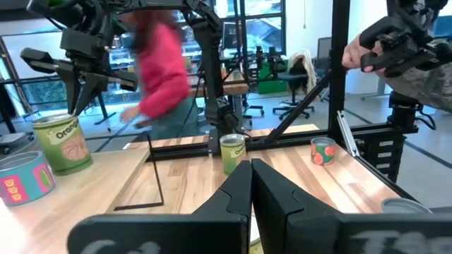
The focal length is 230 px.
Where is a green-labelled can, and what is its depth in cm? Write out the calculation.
Position in the image: (57, 128)
Opposite edges: (53, 116), (72, 172)
Apparent size = sqrt((72 - 53)**2 + (172 - 116)**2) = 59 px
Actual size ~ 10.4 cm
Distance from the camera = focal length * actual size / apparent size = 230 * 10.4 / 59 = 40.5 cm
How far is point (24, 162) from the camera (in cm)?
33.1
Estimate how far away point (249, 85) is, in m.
2.131
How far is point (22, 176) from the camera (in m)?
0.322
